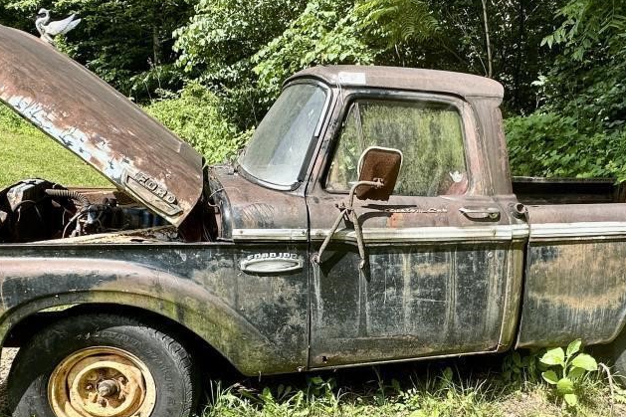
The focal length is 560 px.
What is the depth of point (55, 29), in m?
3.518
